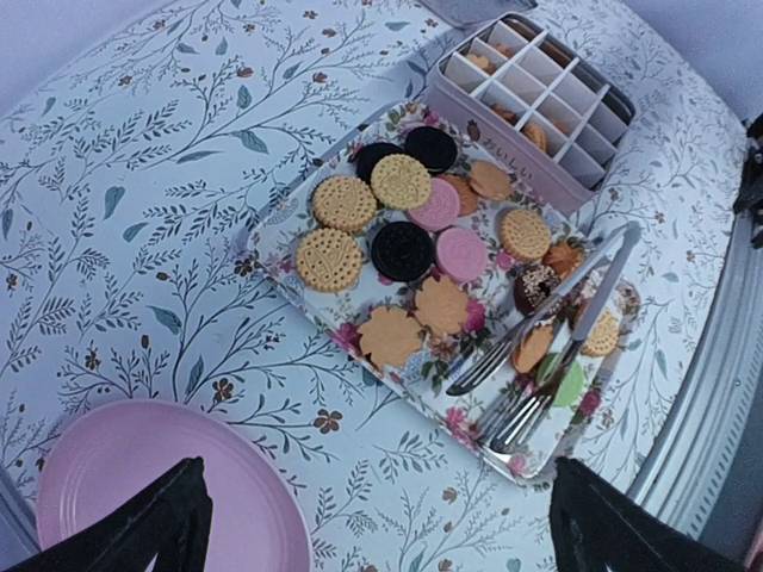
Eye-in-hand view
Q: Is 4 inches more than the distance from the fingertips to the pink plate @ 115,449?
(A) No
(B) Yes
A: (A)
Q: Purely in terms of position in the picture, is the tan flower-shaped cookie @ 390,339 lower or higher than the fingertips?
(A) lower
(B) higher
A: (B)
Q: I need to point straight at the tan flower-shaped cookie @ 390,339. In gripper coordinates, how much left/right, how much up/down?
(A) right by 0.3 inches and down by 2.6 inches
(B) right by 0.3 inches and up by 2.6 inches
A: (A)
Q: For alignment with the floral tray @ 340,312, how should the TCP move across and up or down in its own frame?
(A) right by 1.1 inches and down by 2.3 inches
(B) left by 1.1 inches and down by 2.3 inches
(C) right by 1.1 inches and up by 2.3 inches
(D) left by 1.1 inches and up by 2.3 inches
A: (B)
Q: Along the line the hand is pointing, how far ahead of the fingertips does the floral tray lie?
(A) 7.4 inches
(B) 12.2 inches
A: (A)
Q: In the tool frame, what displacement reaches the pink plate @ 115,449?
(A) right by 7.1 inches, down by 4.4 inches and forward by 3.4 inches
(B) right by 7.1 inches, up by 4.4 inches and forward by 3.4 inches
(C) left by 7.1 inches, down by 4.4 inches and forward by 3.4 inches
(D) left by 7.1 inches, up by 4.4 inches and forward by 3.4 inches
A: (C)
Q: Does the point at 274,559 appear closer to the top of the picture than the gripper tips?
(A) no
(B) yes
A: (A)
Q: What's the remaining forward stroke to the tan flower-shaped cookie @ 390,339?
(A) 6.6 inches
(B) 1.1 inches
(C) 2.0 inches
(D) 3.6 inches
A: (A)
